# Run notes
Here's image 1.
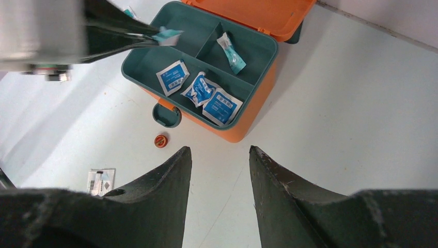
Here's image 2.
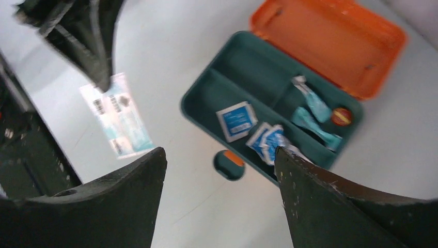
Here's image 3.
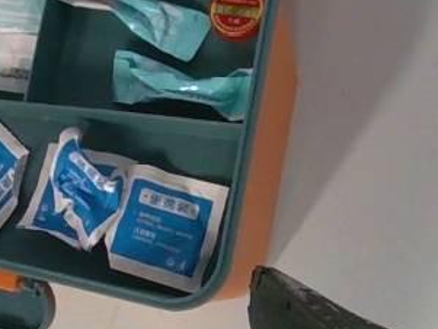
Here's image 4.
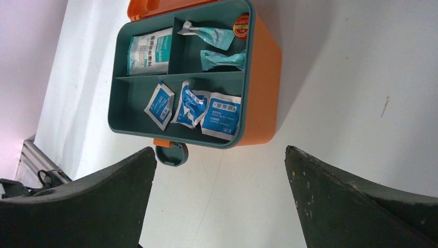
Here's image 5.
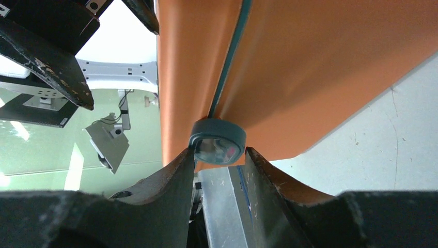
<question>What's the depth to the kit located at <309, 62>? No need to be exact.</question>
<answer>Around 4 inches</answer>
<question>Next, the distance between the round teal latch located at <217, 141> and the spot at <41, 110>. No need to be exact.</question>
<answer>Around 38 inches</answer>
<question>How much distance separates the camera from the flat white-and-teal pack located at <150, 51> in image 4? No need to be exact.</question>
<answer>Around 12 inches</answer>
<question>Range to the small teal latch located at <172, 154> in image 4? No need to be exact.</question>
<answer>Around 11 inches</answer>
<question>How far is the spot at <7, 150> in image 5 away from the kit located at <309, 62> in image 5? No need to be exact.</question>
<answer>Around 78 inches</answer>
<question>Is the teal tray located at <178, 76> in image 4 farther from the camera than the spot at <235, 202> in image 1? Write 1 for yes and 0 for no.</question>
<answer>0</answer>
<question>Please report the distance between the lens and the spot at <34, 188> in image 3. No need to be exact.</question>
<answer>Around 12 inches</answer>
